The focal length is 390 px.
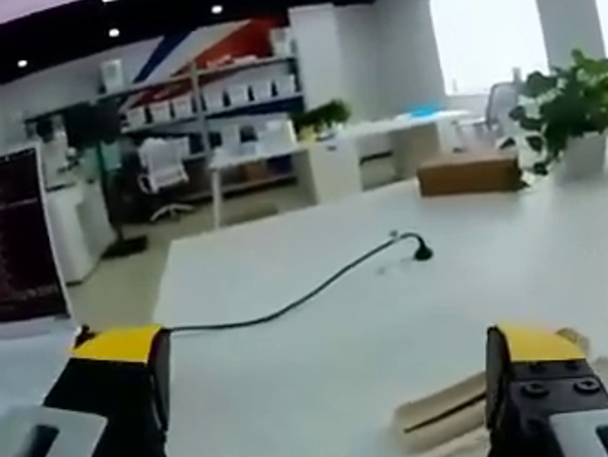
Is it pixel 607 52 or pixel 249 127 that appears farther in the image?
pixel 249 127

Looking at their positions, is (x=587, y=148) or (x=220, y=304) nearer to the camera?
(x=220, y=304)

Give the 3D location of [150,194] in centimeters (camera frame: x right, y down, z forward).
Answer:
(-213.0, -39.7, 506.2)

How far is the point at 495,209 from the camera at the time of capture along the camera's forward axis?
0.879 m

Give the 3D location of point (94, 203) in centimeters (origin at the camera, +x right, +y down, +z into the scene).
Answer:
(-238.0, -17.7, 392.2)

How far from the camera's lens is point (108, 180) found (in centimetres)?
407.9

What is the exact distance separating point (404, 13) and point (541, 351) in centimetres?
557.5

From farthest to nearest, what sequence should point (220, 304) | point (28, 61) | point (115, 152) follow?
point (28, 61)
point (115, 152)
point (220, 304)

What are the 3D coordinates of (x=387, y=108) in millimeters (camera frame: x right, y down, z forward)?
(1299, -1841, 5693)

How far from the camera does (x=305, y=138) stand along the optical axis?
3.449 m

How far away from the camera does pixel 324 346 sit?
0.544 m

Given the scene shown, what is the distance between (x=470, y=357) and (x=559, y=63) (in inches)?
120.12

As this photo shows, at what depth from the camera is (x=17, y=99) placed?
498.5cm

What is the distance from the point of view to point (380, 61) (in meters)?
5.524

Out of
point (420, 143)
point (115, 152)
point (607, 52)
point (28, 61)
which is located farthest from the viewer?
point (28, 61)

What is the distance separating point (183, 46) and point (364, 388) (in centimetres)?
594.2

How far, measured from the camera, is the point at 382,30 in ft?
17.508

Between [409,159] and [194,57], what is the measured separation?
3675 millimetres

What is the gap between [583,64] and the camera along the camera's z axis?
840 mm

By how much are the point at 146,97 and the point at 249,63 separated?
5.424 ft

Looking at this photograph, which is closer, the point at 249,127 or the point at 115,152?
the point at 115,152

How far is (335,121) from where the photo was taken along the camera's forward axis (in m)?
3.505
